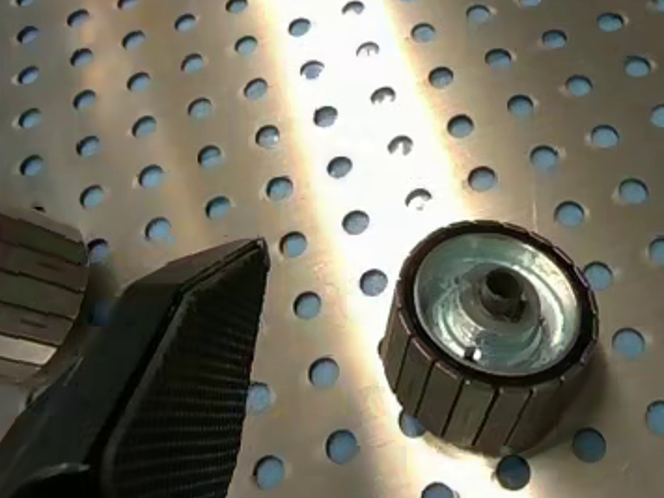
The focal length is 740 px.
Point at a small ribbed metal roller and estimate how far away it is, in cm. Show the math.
Pixel: (493, 325)
Endpoints: (453, 443), (524, 231)
Size in pixels = sqrt((524 - 453)^2 + (443 - 231)^2) = 224 px
Actual size: about 4.2 cm
Depth = focal length * actual size / size in pixels = 740 * 4.2 / 224 = 13.9 cm
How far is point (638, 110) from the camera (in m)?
0.174
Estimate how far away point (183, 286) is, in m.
0.083
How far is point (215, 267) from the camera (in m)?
0.092
